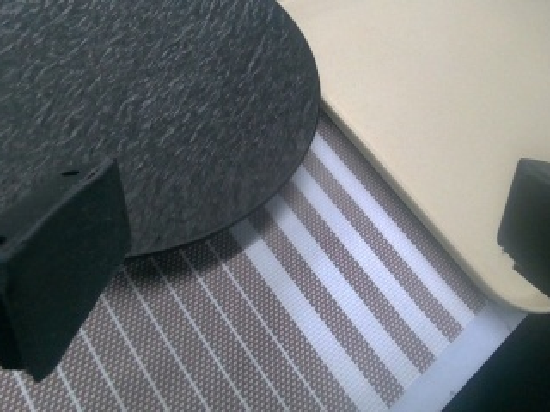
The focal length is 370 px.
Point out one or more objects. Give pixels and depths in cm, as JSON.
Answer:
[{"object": "placemat", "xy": [270, 325], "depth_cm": 16.9}]

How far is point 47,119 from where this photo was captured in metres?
0.184

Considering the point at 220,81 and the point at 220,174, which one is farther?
the point at 220,81

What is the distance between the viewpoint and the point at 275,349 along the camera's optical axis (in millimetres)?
165

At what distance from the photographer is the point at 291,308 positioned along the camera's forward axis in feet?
0.571

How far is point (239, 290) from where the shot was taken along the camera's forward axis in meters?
0.174

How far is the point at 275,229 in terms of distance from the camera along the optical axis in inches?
7.50

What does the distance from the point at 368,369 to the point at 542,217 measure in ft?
0.390

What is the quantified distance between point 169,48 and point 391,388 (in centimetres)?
21.2

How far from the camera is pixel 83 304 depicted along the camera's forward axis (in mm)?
73

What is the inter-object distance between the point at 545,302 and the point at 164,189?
20.1 centimetres

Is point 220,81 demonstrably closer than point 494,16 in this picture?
Yes

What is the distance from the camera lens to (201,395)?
152 mm

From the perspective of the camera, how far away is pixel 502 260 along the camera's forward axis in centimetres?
20.2

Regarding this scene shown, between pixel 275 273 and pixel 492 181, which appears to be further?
pixel 492 181

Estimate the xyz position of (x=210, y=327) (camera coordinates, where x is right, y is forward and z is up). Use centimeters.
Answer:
(-2.8, 16.4, -5.3)

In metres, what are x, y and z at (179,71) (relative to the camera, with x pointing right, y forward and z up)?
(-0.053, 0.210, 0.075)

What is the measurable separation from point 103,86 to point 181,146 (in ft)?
0.186
